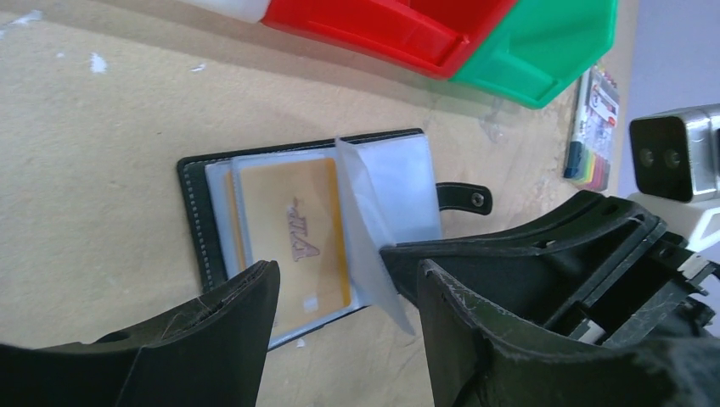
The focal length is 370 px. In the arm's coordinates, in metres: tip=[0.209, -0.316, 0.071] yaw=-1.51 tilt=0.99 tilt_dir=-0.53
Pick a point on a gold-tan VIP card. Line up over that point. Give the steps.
Gold-tan VIP card: pixel (291, 198)
Spot straight below the gripper: (284, 250)
Error right in the image ≈ 0.005 m
Error up in the image ≈ 0.026 m
Image right, in the arm's axes = (cos(yaw), sin(yaw)) = (cos(-1.51), sin(-1.51)) = (0.061, -0.998)
Image up, in the arm's axes = (-sin(yaw), cos(yaw)) = (0.998, 0.061)
Move = error right × image right + error up × image up = 0.005 × (0.061, -0.998) + 0.026 × (0.998, 0.061) = (0.026, -0.003) m
Target = tip + move = (0.209, -0.316) + (0.026, -0.003) = (0.235, -0.319) m
Length of the move = √(0.026² + (-0.003)²) = 0.026 m
Already lined up (within 0.02 m)? 0.026 ≥ 0.02, so no
